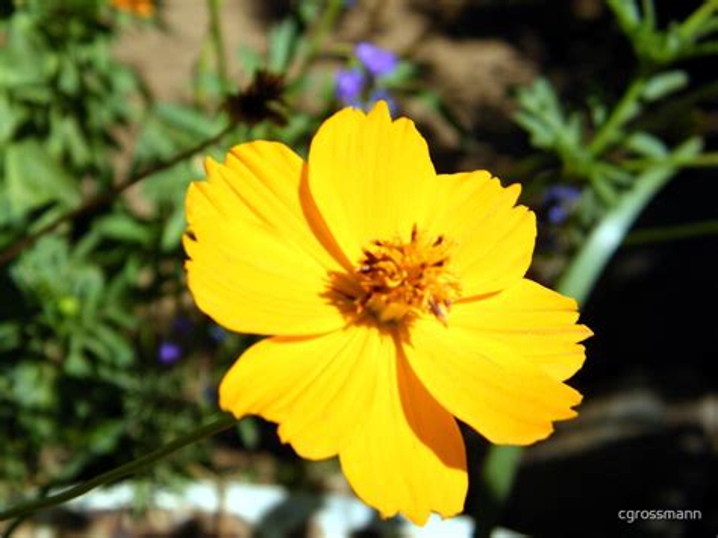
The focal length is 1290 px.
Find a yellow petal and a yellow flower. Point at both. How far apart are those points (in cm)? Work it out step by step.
Yellow petal: at (258, 246), depth ≈ 16.2 cm
Yellow flower: at (379, 308), depth ≈ 16.8 cm
Difference in the image plane ≈ 1.7 cm
Depth difference = 16.8 − 16.2 = 0.6 cm
Total distance = √(difference in the image plane² + depth difference²) = √(1.7² + 0.6²) = 1.8 cm
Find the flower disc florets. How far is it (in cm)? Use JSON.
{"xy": [406, 279], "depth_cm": 16.8}
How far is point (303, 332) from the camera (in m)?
0.155
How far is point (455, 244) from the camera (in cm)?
17.3
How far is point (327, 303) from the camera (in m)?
0.167
